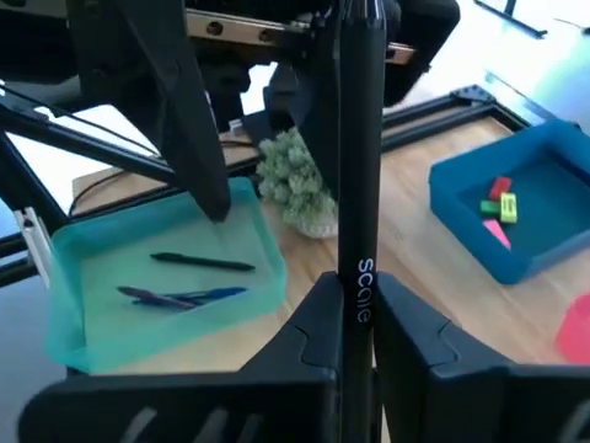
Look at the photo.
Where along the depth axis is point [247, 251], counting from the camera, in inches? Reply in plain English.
From the viewpoint of this photo, point [247, 251] is 22 inches away.
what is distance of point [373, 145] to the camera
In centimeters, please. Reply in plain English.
Point [373, 145] is at a depth of 9 centimeters.
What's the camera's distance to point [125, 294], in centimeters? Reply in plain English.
Seen from the camera, point [125, 294] lies at a depth of 52 centimeters.
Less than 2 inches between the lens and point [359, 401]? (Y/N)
N
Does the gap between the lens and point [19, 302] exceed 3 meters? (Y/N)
N
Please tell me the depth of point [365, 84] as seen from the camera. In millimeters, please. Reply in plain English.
Point [365, 84] has a depth from the camera of 86 millimeters.
